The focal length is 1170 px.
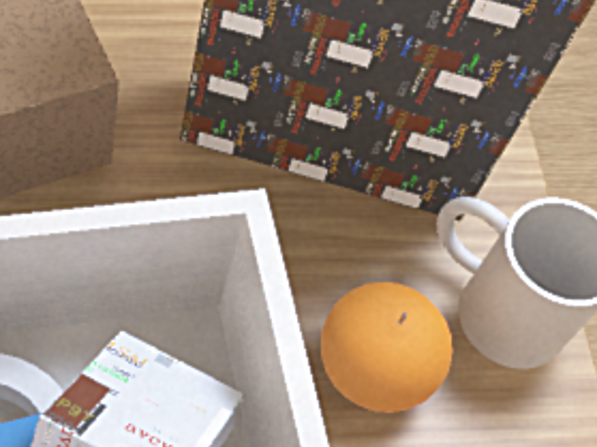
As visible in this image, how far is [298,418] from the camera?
572 mm

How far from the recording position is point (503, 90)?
26.30 inches

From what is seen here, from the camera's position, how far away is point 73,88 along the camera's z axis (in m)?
0.672

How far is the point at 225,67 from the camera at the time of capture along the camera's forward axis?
0.702m
